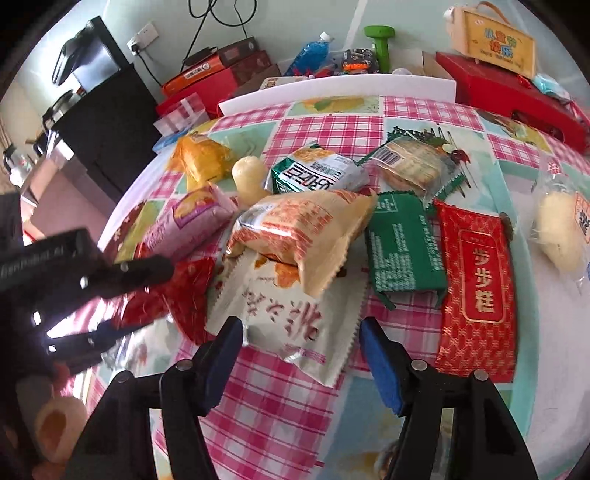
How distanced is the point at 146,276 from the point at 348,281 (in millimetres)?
122

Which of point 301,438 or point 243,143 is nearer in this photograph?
point 301,438

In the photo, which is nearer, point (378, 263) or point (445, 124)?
point (378, 263)

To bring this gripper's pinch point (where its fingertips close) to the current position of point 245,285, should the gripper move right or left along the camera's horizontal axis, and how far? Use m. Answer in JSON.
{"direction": "left", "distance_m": 0.039}

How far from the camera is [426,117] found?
7.42 inches

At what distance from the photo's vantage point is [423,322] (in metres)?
0.115

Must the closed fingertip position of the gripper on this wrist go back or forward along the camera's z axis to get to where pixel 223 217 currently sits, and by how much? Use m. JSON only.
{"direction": "forward", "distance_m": 0.049}

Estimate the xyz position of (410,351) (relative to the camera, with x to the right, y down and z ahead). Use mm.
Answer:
(63, 51, 109)

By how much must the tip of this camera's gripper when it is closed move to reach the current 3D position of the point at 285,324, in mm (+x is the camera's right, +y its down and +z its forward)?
(-9, 2, 4)

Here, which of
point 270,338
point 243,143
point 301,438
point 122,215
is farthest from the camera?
point 122,215

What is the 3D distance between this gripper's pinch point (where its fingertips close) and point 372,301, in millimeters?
45

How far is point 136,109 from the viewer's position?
1.394 feet

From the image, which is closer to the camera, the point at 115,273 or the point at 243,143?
the point at 115,273

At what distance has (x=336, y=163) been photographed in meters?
0.162

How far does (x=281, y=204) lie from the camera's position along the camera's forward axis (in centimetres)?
12.0

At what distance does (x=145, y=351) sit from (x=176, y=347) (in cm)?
4.3

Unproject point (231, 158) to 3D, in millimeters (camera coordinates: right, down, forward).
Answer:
(-71, -106, 213)

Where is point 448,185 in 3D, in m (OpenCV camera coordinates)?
(0.119, -0.059, 0.144)

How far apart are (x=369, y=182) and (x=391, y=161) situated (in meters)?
0.027

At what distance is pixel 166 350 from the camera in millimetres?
152

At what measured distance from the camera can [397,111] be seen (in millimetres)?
203

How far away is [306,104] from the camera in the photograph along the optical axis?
0.251 meters

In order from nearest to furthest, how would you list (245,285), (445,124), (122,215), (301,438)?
(301,438) → (245,285) → (445,124) → (122,215)

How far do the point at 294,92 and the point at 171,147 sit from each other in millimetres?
288

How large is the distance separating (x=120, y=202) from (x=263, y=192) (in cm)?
35.1

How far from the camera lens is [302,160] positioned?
0.564 ft

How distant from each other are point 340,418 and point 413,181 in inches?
6.33
